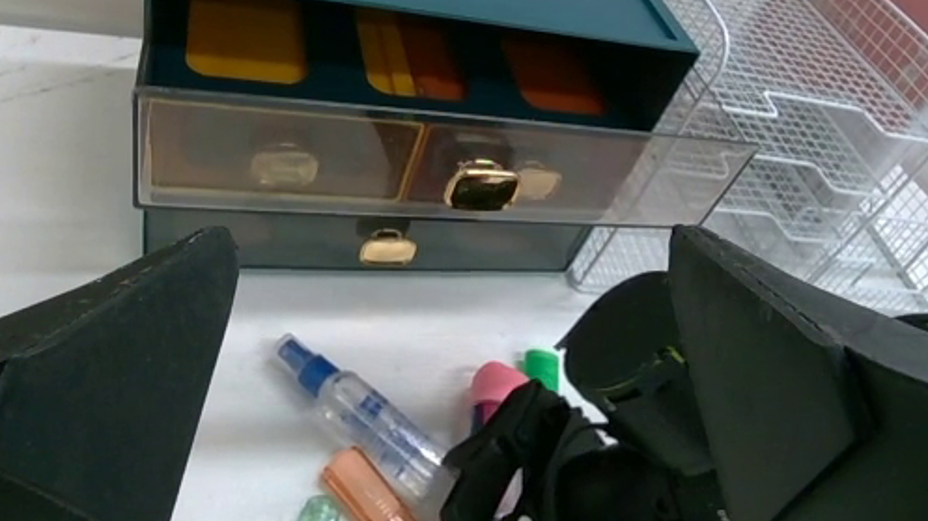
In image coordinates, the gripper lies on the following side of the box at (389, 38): right.
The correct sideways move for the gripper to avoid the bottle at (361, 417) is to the right.
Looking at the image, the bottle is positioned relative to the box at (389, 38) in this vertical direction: down.
